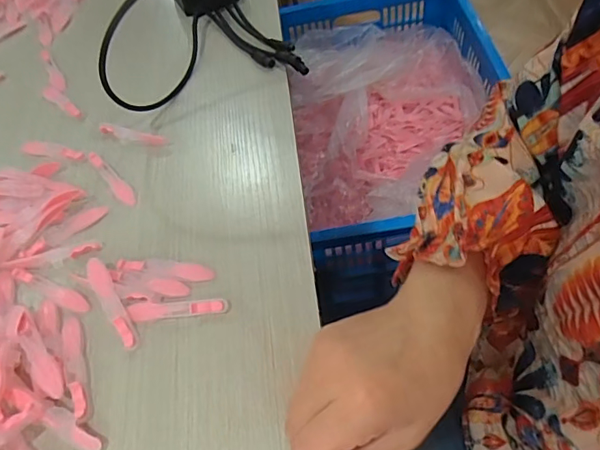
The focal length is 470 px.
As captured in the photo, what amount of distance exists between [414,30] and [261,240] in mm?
949

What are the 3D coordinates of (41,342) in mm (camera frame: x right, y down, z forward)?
(-183, 83, 331)

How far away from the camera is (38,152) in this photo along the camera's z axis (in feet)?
1.508

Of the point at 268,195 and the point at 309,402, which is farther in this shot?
the point at 268,195

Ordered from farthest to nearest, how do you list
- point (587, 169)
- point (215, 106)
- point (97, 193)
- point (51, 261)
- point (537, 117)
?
point (215, 106)
point (97, 193)
point (51, 261)
point (537, 117)
point (587, 169)

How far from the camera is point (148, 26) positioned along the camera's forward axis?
0.524 meters

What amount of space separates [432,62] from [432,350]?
910 mm

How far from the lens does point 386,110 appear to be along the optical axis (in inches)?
39.41

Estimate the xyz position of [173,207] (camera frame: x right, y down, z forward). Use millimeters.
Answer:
(-107, -15, 397)

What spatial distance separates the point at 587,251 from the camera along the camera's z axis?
0.842 ft

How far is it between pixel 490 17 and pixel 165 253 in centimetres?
163.1

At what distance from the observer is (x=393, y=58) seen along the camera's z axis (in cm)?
101.4

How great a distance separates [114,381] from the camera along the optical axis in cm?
32.5

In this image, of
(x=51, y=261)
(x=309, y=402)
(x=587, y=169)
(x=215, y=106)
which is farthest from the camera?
(x=215, y=106)

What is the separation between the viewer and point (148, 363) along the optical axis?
328 mm

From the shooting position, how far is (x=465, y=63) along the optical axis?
99.0cm

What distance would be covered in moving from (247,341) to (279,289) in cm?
4.5

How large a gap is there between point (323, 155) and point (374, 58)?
0.849 ft

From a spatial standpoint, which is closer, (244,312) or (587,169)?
(587,169)

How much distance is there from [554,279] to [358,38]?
37.62 inches

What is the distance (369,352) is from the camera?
23.8 centimetres

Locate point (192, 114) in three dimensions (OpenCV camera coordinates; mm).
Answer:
(-105, -109, 459)

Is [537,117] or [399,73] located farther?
[399,73]
